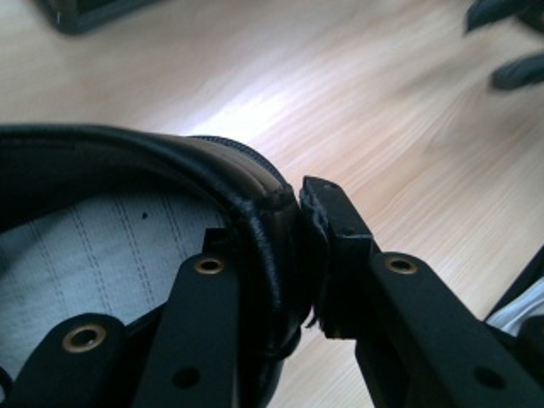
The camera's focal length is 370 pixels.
1. What is the direct line distance between the point at 150,300 and the point at 80,328, in centimeters? Just the number.
11.2
2. What is the direct line distance between the point at 65,325 and the point at 366,187, in centimeters? Just the number.
24.5
3. What is the direct line distance between the point at 250,58 and the point at 468,245, in centimeters? Just the number.
22.4
4. i need the depth for the point at 250,58
Give it in centimeters. Just the number.
26.6
